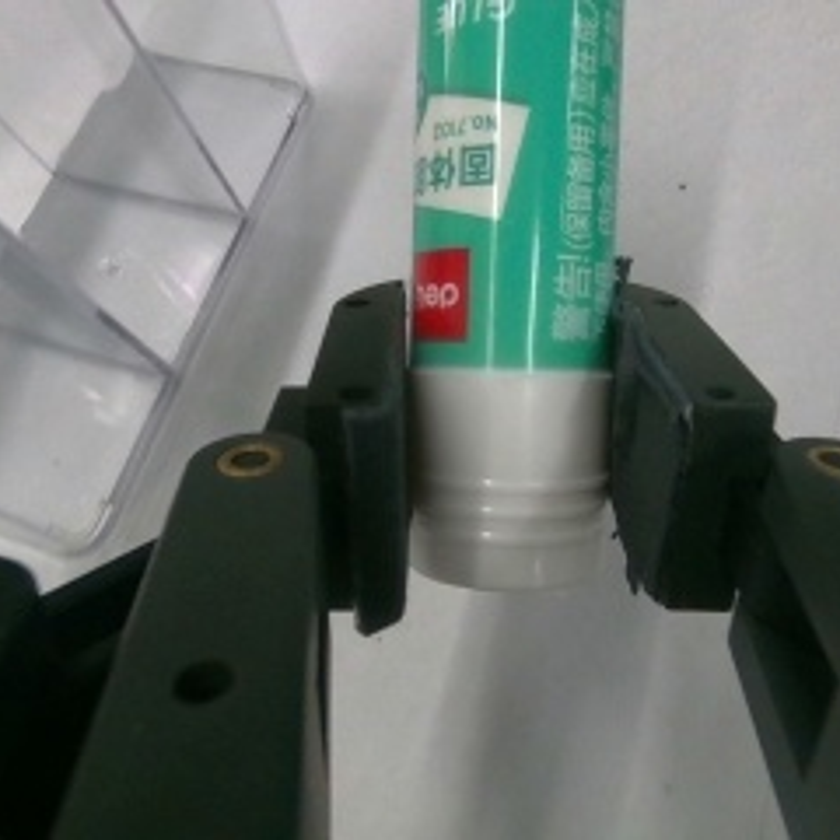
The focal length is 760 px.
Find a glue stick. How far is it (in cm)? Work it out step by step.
Location: (519, 57)
Endpoints: (414, 289), (610, 296)
Apparent size = √((610 - 414)² + (296 - 289)²) = 196 px
Real size ≈ 2.1 cm
Distance from the camera = focal length · real size / apparent size = 760 · 2.1 / 196 = 8.1 cm
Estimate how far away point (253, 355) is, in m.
0.167
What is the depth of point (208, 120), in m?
0.191
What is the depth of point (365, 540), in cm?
7.2
